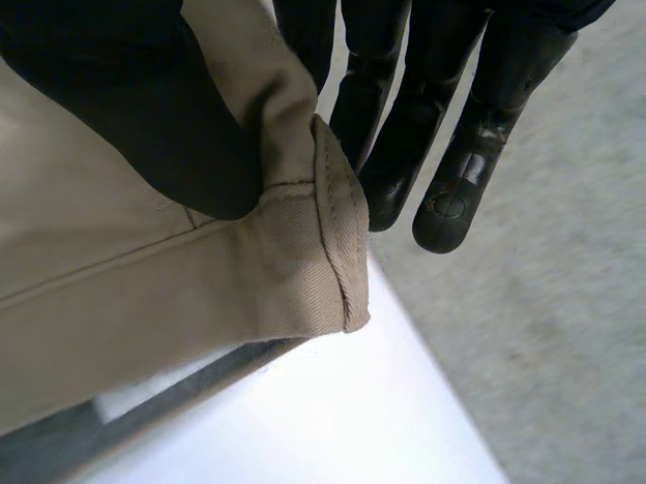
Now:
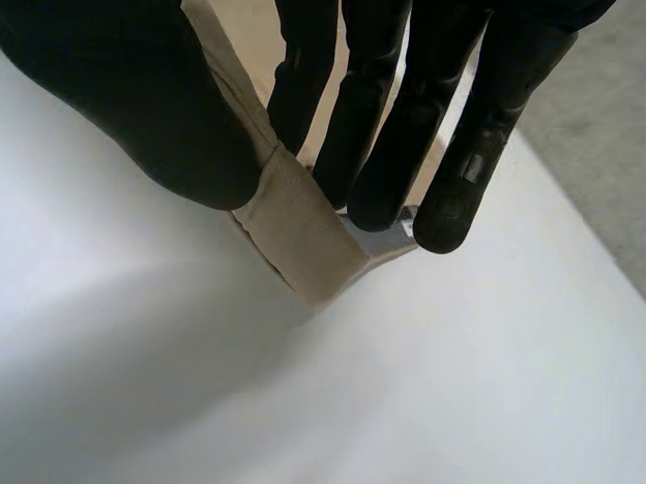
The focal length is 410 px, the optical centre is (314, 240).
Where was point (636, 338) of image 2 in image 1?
[469, 478]
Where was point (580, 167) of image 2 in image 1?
[419, 287]
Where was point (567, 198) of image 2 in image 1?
[408, 317]
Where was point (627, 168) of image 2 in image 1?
[460, 294]
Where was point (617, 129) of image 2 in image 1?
[451, 255]
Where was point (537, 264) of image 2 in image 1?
[376, 402]
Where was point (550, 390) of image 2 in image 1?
out of view
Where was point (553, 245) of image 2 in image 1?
[392, 376]
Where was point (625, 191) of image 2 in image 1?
[459, 317]
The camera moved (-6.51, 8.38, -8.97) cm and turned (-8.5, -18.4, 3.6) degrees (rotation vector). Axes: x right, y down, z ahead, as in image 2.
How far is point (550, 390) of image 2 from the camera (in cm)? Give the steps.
Same point in image 1: out of view, so can't triangulate
Estimated depth ≈ 45.7 cm
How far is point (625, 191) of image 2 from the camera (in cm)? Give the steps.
Same point in image 1: (459, 317)
Lens distortion: small
Corrected for the turn = (459, 317) rotated by (8.5, 18.4, -3.6) degrees = (632, 248)
Disparity in y = 248 - 191 = 57 px
Pixels from centre = 248 - 240 = 8 px
Depth = (focal length · move down - pixels from centre · move ahead) / disparity = (410 · 8.38 - 8 · (-8.97)) / 57 = (3435.8 - (-71.76)) / 57 = 3507.56 / 57 = 61.5 cm
